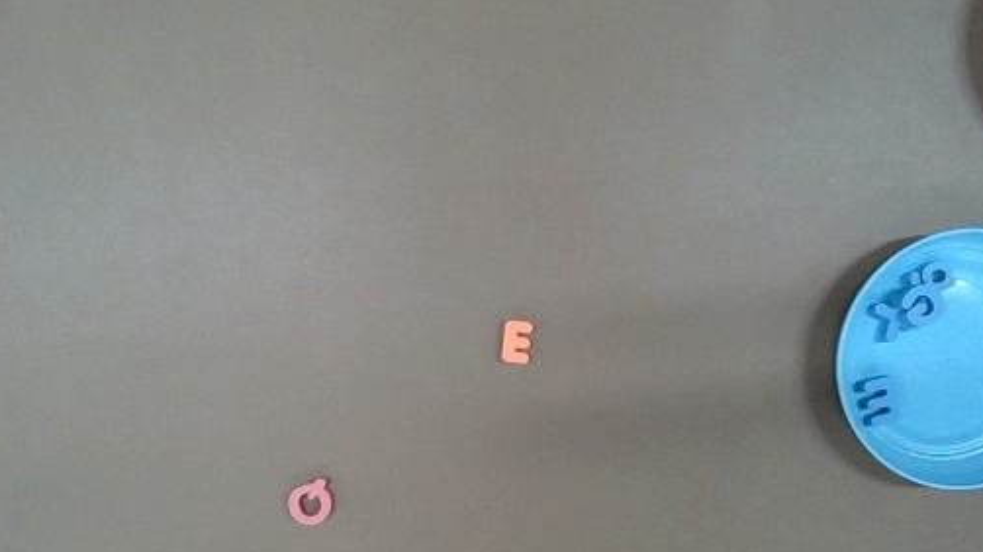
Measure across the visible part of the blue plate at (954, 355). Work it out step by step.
Actual size ≈ 19.6 cm
Edges: (955, 231), (955, 488)
Apparent size = 488 - 231 = 257 px
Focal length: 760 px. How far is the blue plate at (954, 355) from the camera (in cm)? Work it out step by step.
Distance from the camera = focal length × actual size / apparent size = 760 × 19.6 / 257 = 58.0 cm
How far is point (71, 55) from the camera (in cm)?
55.7
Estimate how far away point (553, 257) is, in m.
0.577
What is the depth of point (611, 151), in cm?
57.1
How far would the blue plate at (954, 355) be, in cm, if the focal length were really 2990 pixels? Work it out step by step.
Distance from the camera = focal length × actual size / apparent size = 2990 × 19.6 / 257 = 228.0 cm
